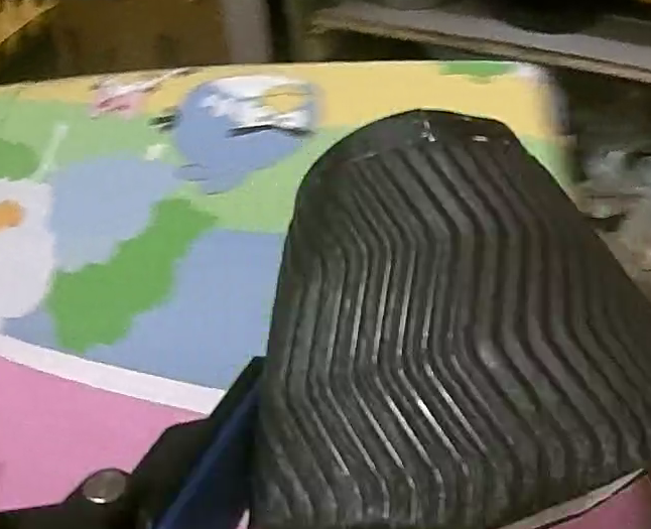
distance from camera to the black ribbed paper cup at column 453, row 343, in cm? Round it. Say it as you would aloud.
Answer:
ten centimetres
the surface at column 276, row 122 further from lens than the surface at column 642, row 51
Yes or no?
Answer:
no
Give me the range from the camera to the surface at column 387, row 67. (Unit: cm) Round it. Say it as you would aloud.
Answer:
forty-three centimetres
